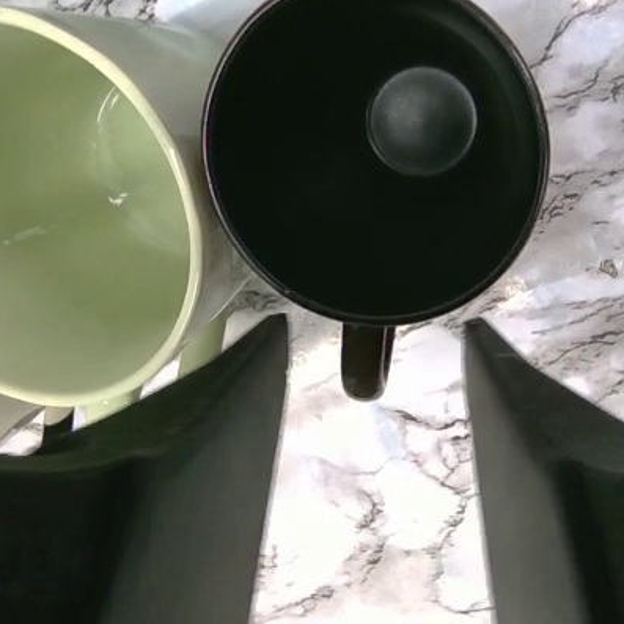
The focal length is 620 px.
(1) Would moving the dark mug near (374,128) leftward in the camera view bring it horizontally closer to the pale green mug near (63,255)?
Solution: yes
(2) Imagine arms parked at each side of the frame. Which arm, right or left, would need to stretch more to reach the pale green mug near (63,255)?
Solution: right
